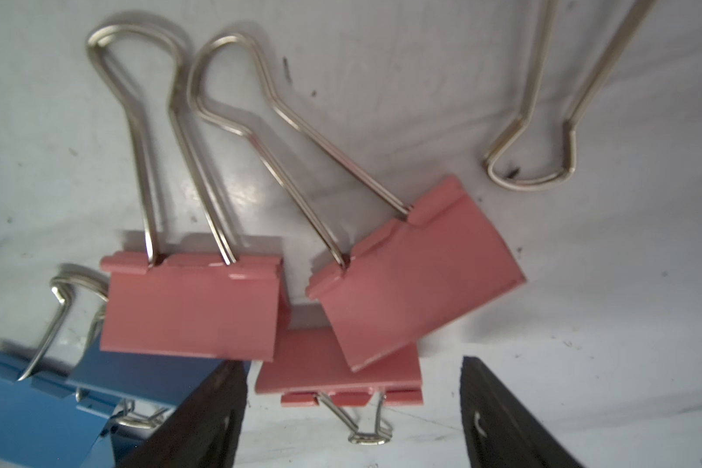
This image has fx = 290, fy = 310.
1. After an up-down flip of the picture, where would the pink binder clip at (309, 374) sit relative to the blue clip at (15, 421): left or right?
right
2. If the gripper were directly over the pink binder clip at (309, 374) but should be over the blue clip at (15, 421), which way should it shift to correct the error, left or right?
left
